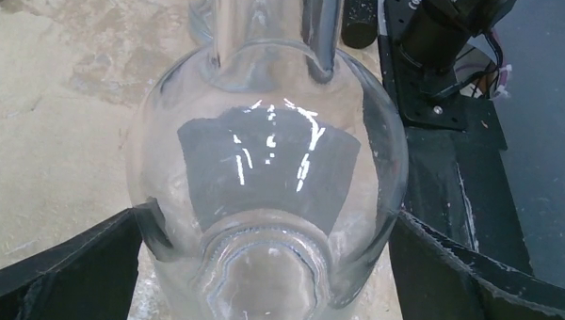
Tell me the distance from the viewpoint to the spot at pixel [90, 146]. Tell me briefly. 323mm, roughly.
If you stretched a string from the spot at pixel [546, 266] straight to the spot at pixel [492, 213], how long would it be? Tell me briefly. Straight line: 60mm.
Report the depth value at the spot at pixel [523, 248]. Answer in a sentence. I'd say 343mm.
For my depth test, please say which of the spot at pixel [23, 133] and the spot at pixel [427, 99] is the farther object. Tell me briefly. Looks like the spot at pixel [427, 99].
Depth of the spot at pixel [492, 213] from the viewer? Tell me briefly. Around 357mm.
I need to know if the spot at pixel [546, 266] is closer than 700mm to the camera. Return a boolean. True
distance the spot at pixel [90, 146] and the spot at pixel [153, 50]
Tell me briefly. Somewhere around 119mm.
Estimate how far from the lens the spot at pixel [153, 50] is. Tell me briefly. Close to 389mm.
